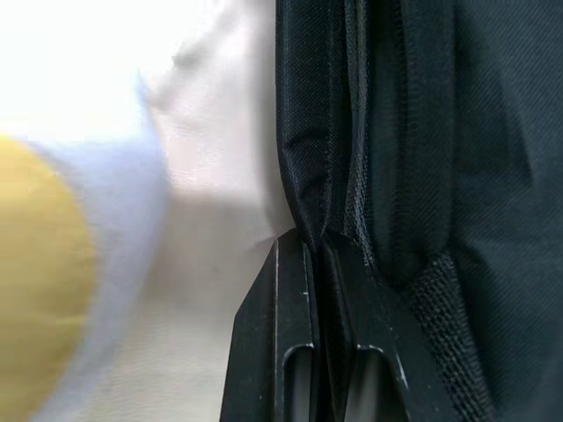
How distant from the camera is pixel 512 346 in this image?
7.7 centimetres

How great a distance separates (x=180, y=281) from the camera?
0.09 m

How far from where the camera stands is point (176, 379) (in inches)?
3.71

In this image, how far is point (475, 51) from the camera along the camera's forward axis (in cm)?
8.2

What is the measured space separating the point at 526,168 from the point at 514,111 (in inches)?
0.56

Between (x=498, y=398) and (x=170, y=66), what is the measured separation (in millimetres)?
113

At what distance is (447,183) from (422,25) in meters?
0.04

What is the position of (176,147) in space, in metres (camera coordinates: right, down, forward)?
(-0.028, -0.016, 0.091)

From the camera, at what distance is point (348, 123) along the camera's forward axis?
92 millimetres

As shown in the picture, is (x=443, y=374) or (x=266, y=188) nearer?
(x=443, y=374)

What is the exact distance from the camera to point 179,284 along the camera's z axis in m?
0.09

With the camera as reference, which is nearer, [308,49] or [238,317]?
[238,317]

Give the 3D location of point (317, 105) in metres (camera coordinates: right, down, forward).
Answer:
(0.010, -0.028, 0.092)

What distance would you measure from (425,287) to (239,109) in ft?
0.22

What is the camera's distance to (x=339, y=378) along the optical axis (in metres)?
0.06

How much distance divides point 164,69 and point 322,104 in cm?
4.2

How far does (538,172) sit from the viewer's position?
0.269ft

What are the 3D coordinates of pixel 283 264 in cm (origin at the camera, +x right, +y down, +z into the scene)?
(0.1, 1.2, 7.8)

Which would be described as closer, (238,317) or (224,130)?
(238,317)

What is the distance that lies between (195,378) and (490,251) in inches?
3.30

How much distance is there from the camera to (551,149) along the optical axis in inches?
3.24
